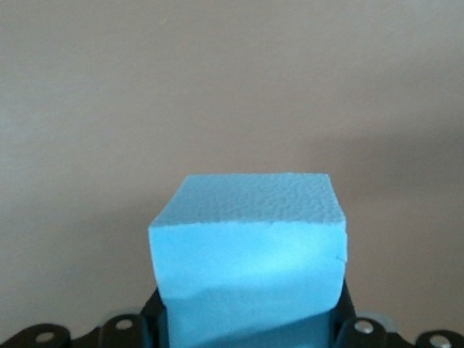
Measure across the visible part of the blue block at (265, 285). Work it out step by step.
Physical size ≈ 5.3 cm
Endpoints: (159, 287), (342, 285)
Apparent size = sqrt((342 - 159)^2 + (287 - 285)^2) = 183 px
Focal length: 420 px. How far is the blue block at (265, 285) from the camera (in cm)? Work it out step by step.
Distance from the camera = focal length * physical size / apparent size = 420 * 5.3 / 183 = 12.2 cm
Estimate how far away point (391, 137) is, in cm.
32.7
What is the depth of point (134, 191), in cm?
32.0
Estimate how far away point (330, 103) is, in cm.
32.2
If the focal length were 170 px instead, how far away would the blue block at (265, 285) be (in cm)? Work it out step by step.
Distance from the camera = focal length * physical size / apparent size = 170 * 5.3 / 183 = 4.9 cm
